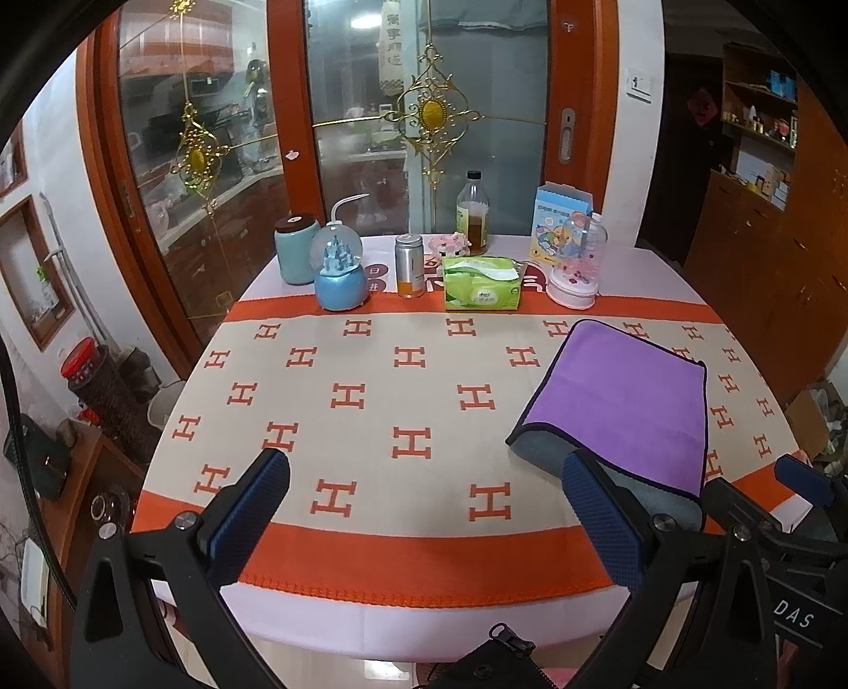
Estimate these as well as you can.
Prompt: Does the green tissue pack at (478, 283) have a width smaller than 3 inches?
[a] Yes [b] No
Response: [b] No

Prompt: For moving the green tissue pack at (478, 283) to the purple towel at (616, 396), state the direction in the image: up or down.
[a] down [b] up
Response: [a] down

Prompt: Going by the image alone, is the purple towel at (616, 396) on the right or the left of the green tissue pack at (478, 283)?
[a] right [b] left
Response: [a] right

